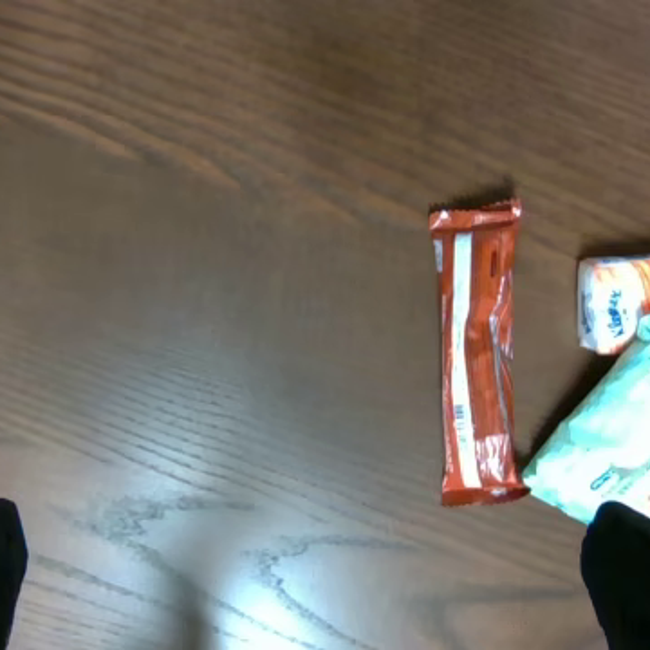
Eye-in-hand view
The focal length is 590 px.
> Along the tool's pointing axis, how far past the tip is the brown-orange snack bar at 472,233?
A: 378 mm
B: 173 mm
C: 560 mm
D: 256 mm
D
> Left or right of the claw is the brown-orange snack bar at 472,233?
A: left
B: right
B
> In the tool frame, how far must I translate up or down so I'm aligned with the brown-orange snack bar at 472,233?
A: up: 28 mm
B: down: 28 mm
B
